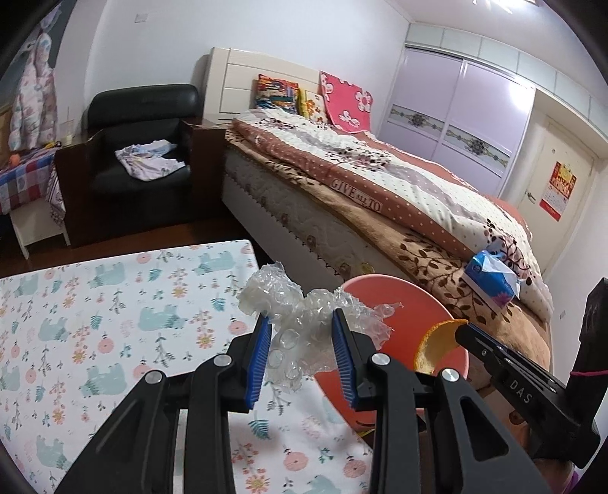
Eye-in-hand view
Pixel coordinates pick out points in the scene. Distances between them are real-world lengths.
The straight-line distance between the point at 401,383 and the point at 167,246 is 1214 mm.
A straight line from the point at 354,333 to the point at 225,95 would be 1836 mm long.
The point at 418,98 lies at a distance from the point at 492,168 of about 1264 mm.
